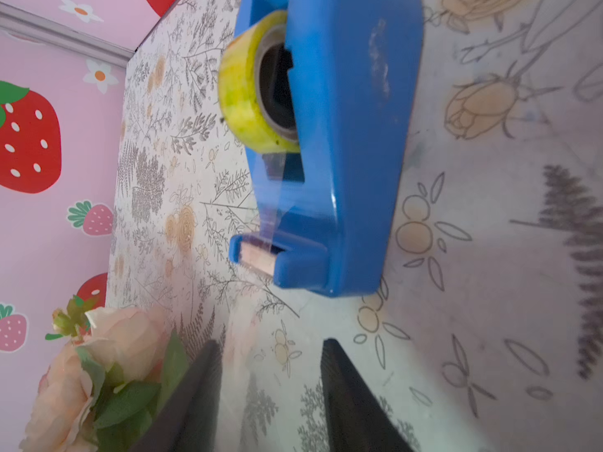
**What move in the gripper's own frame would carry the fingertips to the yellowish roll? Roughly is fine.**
9 millimeters left; 79 millimeters up; 29 millimeters forward

